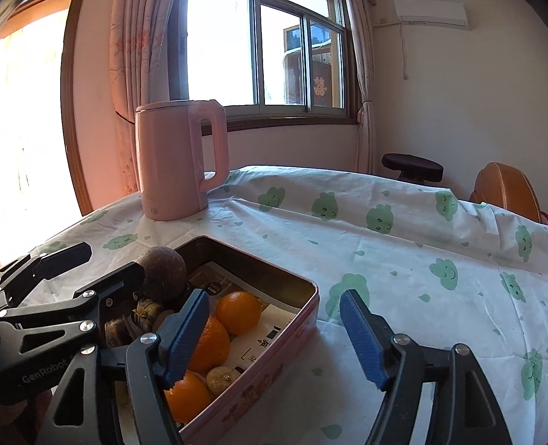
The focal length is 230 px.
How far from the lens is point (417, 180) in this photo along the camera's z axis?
1.66 m

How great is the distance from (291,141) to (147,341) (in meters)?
1.61

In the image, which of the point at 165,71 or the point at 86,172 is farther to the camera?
the point at 165,71

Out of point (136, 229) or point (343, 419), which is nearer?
point (343, 419)

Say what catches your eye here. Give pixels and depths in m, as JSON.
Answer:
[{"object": "large brown fruit", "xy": [162, 278], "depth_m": 0.166}, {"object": "pink kettle", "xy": [180, 162], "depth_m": 0.364}, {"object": "green-cloud tablecloth", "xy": [401, 259], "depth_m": 0.258}, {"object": "pink tin", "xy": [293, 333], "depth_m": 0.141}, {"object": "small yellow-brown fruit", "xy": [223, 378], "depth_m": 0.111}]

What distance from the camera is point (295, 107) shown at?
1.57 meters

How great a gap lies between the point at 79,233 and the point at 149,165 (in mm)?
193

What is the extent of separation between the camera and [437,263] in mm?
243

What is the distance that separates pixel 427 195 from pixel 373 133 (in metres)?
2.05

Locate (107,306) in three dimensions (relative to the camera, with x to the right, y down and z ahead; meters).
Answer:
(-0.089, 0.044, 0.091)

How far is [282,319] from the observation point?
0.19 meters

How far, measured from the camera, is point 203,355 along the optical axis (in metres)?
0.13

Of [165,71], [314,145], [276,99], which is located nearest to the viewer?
[165,71]

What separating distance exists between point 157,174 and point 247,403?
371 mm

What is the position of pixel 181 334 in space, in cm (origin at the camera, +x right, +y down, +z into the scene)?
(-3.6, 4.3, 7.6)

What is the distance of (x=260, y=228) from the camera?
338 mm

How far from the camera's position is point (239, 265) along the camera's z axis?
224 mm

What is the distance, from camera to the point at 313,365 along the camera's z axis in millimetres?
148
